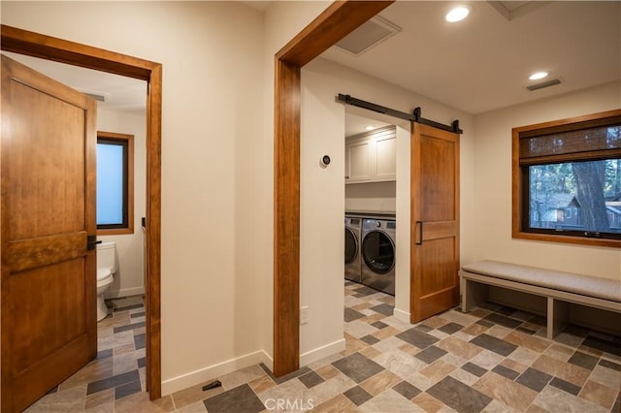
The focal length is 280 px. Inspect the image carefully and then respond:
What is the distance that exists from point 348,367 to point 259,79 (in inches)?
86.5

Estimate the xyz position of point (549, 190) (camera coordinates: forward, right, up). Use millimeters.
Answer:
(3109, 2679, 179)

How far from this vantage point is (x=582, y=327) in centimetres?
277

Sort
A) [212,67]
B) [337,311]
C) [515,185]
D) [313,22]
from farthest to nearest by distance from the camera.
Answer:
1. [515,185]
2. [337,311]
3. [212,67]
4. [313,22]

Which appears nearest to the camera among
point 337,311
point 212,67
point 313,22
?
point 313,22

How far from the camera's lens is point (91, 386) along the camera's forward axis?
70.7 inches

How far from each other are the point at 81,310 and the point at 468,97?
13.1 ft

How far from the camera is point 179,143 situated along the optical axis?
1725 millimetres

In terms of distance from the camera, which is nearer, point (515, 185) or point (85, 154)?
point (85, 154)

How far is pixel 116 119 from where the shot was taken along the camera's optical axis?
11.1 ft

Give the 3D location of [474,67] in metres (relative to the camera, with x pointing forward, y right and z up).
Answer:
(2.36, 1.40, 1.18)

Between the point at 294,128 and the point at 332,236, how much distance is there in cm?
88

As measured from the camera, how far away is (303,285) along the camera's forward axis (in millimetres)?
2064

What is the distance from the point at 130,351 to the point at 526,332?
140 inches

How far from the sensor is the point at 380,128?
403 cm

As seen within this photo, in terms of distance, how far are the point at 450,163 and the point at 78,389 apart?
380 cm

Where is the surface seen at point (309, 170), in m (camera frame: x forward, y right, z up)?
(2.08, -0.01, 0.27)

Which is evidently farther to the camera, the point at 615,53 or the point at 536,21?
the point at 615,53

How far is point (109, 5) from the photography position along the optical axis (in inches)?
59.7

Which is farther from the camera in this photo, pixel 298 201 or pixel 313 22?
pixel 298 201

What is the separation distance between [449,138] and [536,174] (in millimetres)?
1091

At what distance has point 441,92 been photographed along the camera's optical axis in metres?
2.89

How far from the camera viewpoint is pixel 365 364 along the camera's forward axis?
2.08 m
